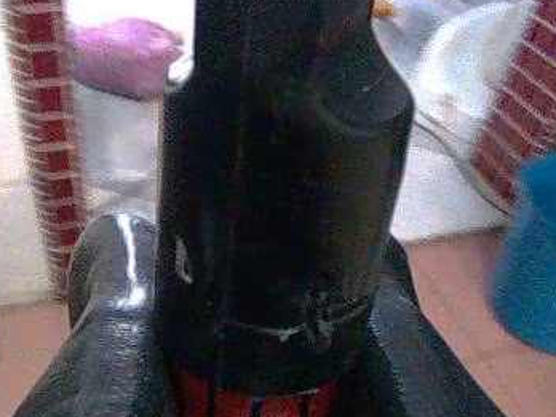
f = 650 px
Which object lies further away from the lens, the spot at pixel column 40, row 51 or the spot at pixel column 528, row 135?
Looks like the spot at pixel column 528, row 135.
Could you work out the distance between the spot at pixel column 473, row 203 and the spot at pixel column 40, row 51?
The distance is about 33.7 in.
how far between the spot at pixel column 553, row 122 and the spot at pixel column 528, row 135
Straight line: 2.3 in.
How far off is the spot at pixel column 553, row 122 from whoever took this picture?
45.9 in from the camera.
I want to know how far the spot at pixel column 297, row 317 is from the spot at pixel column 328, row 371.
Looks like 0.3 in.
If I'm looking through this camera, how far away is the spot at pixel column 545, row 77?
46.2 in or so.
